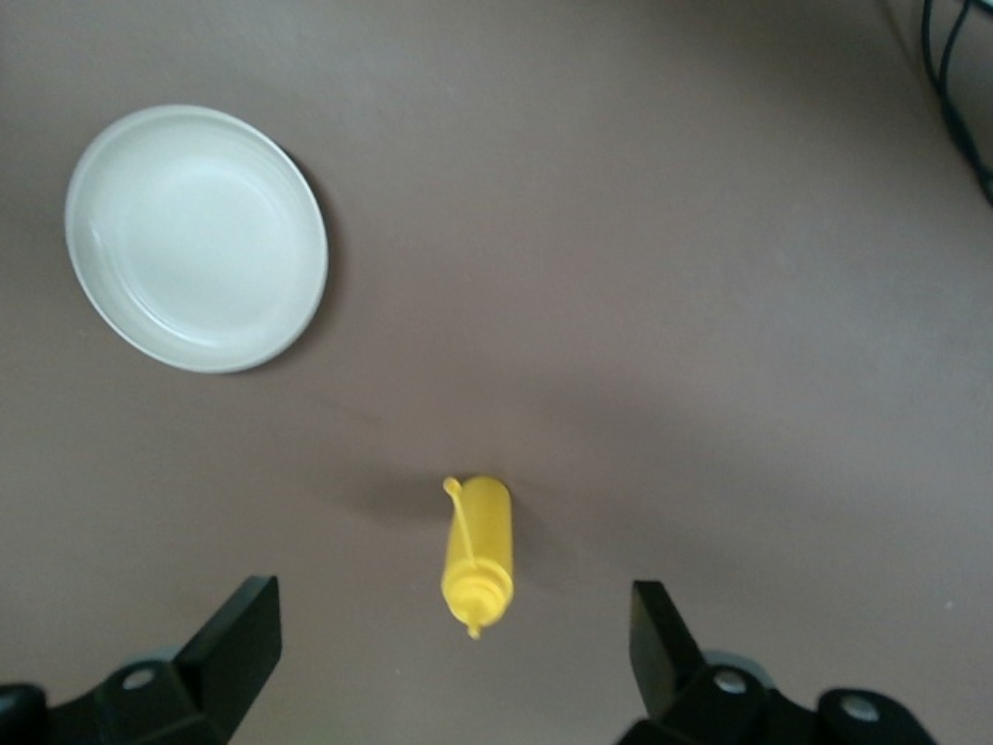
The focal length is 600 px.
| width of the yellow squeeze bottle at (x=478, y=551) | 0.047 m. |
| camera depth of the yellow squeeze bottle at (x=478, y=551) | 0.412 m. |
